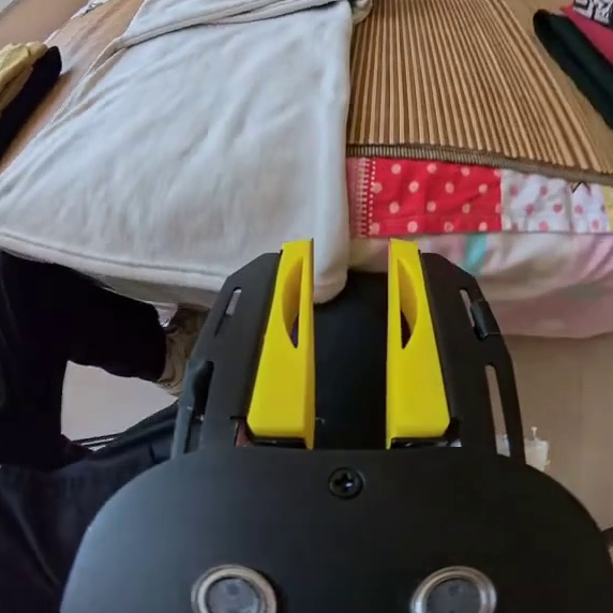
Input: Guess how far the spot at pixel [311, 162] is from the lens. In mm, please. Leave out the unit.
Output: 257
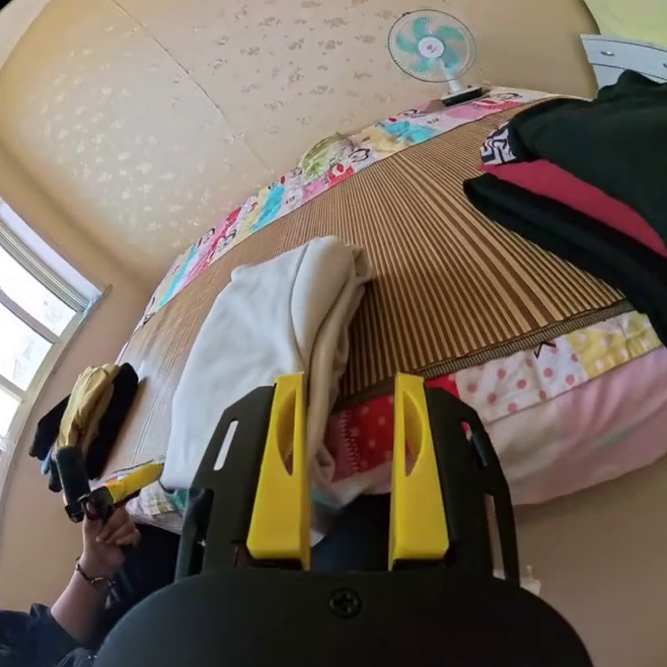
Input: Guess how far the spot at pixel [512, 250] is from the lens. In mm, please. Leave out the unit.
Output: 360
